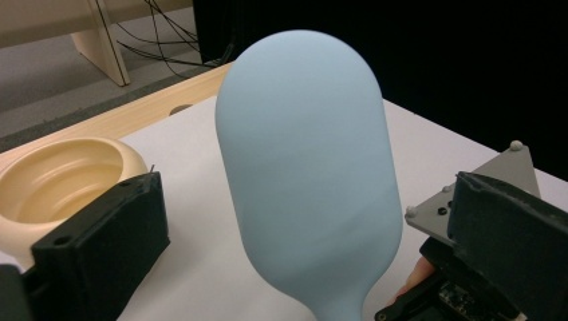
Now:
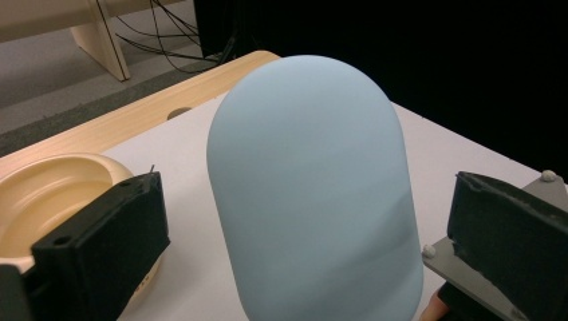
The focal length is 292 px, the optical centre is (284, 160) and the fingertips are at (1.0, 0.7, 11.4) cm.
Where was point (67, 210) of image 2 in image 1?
[80, 191]
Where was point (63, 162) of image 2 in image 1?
[76, 145]
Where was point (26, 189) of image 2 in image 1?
[40, 170]
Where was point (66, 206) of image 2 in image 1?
[78, 188]
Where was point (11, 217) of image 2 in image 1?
[26, 194]
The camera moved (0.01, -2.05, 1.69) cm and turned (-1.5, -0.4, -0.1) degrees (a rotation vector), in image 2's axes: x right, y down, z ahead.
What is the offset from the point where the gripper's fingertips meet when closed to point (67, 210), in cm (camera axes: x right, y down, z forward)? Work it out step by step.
In image 1: (80, 191)
Lens distortion: small
With the camera's turn undone = (80, 191) rotated by (1.5, 0.4, 0.1) degrees = (83, 183)
Parallax in y = 183 - 210 = -27 px
Pixels from centre = 183 - 160 = 23 px
Depth = (focal length * move down - pixels from centre * move ahead) / parallax = (292 * (-2.05) - 23 * 1.69) / (-27) = (-598.6 - 38.87) / (-27) = -637.47 / (-27) = 23.6 cm
Right of the camera: about -17.7 cm
Down from the camera: about 4.1 cm
Offset = (right, down, depth) - fingertips = (-17.7, 4.1, 23.6) - (1.0, 0.7, 11.4) = (-18.7, 3.4, 12.2) cm
Would closing now pinch that exact spot? no
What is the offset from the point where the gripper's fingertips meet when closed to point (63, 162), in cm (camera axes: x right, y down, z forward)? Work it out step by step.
In image 1: (76, 145)
Lens distortion: small
With the camera's turn undone = (76, 145) rotated by (1.5, 0.4, 0.1) degrees = (79, 137)
Parallax in y = 137 - 162 = -25 px
Pixels from centre = 137 - 160 = -23 px
Depth = (focal length * move down - pixels from centre * move ahead) / parallax = (292 * (-2.05) - (-23) * 1.69) / (-25) = (-598.6 - (-38.87)) / (-25) = -559.73 / (-25) = 22.4 cm
Right of the camera: about -17.1 cm
Down from the camera: about 0.1 cm
Offset = (right, down, depth) - fingertips = (-17.1, 0.1, 22.4) - (1.0, 0.7, 11.4) = (-18.1, -0.6, 11.0) cm
Would closing now pinch that exact spot? no
